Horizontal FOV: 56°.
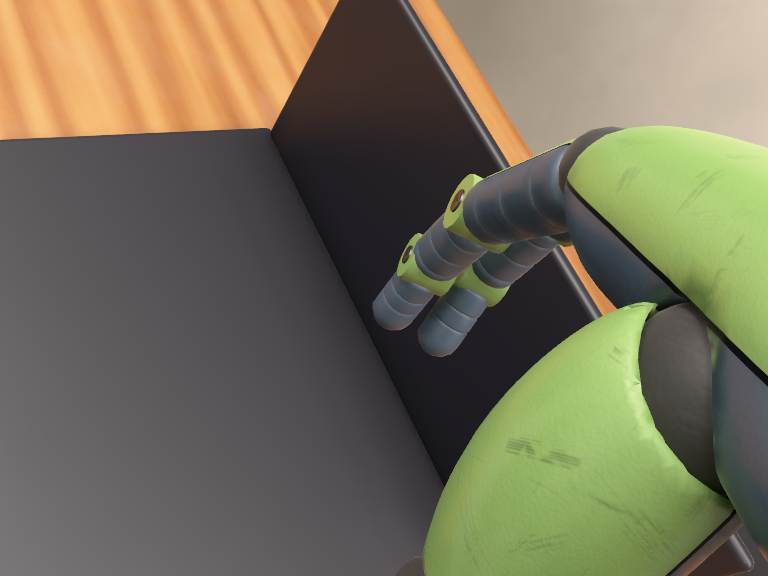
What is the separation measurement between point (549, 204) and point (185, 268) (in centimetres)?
43.1

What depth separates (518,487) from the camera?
0.084 m

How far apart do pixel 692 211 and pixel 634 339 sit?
0.060ft

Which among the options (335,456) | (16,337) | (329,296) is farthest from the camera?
(329,296)

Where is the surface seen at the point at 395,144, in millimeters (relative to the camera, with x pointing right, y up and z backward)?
(8, 102, -508)

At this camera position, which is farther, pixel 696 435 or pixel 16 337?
pixel 16 337

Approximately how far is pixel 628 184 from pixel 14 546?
403 millimetres

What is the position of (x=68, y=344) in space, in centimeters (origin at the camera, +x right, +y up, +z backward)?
(-20.2, -3.6, -45.9)

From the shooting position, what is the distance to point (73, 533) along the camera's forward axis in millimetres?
405

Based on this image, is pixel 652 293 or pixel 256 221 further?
pixel 256 221

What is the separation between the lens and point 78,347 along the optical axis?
18.14 inches

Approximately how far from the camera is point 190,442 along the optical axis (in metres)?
0.463

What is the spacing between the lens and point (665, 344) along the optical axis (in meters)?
0.078

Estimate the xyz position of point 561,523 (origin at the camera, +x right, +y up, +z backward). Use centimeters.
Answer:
(2.0, -2.7, -8.1)

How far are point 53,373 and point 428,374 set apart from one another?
0.252m

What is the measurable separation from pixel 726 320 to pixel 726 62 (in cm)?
144.2

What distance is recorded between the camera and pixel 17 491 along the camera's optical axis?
1.320ft

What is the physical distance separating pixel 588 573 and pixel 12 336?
0.443 metres

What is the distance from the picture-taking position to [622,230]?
0.315 feet

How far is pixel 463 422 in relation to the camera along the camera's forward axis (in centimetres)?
50.4

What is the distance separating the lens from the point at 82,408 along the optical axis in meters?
0.442

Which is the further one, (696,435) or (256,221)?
(256,221)

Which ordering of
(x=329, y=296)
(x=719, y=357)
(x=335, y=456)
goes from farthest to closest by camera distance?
(x=329, y=296) > (x=335, y=456) > (x=719, y=357)
